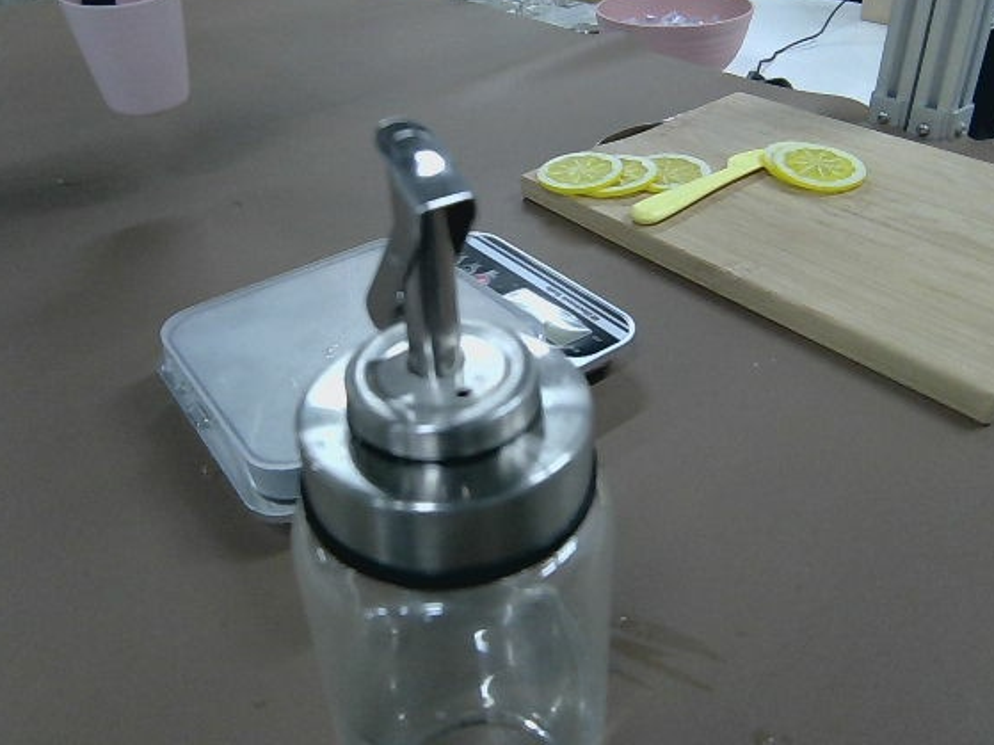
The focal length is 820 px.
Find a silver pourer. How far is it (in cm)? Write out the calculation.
Position in the image: (447, 434)
Edges: (446, 153), (446, 584)
Size in pixels = 584 − 153 = 431 px
Real size ≈ 6.8 cm
Depth = focal length × real size / size in pixels = 820 × 6.8 / 431 = 12.9 cm
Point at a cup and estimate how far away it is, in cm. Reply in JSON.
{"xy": [130, 41], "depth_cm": 57.0}
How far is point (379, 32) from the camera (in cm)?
98.3
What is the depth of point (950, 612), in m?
0.287
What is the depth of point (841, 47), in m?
1.169
